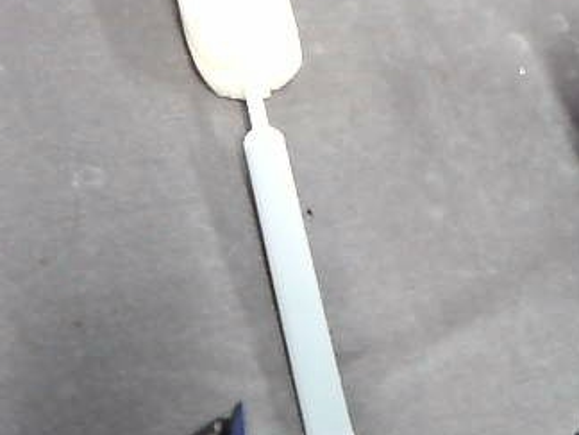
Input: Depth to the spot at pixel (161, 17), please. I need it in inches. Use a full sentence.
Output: The distance from the camera to the spot at pixel (161, 17) is 17.7 in.
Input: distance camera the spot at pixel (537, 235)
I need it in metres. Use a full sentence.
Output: Along the camera's viewing axis, the spot at pixel (537, 235) is 0.408 m out.
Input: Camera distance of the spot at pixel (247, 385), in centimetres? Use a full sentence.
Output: In camera coordinates, the spot at pixel (247, 385) has a depth of 34.2 cm.
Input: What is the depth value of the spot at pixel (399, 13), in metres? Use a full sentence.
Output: The depth of the spot at pixel (399, 13) is 0.481 m.
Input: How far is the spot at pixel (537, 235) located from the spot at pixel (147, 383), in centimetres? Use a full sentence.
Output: Between the spot at pixel (537, 235) and the spot at pixel (147, 383), the distance is 20.6 cm.
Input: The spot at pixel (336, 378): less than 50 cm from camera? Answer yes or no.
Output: Yes.
